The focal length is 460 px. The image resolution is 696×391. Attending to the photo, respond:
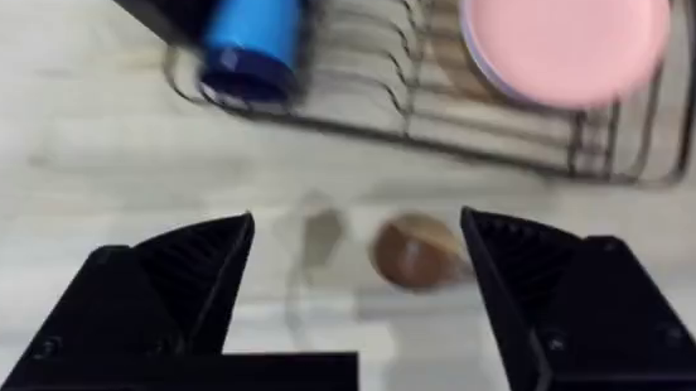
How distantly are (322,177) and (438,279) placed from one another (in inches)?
5.61

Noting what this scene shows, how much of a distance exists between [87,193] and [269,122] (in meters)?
0.18

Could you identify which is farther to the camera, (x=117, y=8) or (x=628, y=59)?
(x=117, y=8)

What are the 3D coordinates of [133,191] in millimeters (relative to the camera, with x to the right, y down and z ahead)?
(-202, -4, 434)

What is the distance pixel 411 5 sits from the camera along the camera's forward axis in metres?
0.46

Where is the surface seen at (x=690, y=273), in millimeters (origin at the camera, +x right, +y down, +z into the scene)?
(320, 73, 431)

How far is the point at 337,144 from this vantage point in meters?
0.44

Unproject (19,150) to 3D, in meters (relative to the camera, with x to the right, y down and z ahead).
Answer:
(-0.311, -0.043, 0.437)

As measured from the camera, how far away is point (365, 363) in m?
0.42

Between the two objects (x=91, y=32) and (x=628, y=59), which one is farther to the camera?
(x=91, y=32)

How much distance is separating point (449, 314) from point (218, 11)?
331 millimetres

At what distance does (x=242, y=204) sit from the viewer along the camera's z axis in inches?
17.06

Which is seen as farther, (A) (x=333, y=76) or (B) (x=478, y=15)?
(A) (x=333, y=76)

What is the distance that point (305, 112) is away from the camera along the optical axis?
443 mm

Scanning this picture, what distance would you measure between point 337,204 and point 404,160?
7.6cm

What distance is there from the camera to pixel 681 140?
0.44 metres

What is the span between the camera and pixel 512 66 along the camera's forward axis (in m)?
0.41

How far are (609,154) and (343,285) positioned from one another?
0.928 ft

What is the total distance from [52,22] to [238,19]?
0.23m

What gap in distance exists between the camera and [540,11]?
16.67 inches

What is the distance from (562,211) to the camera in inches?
17.10
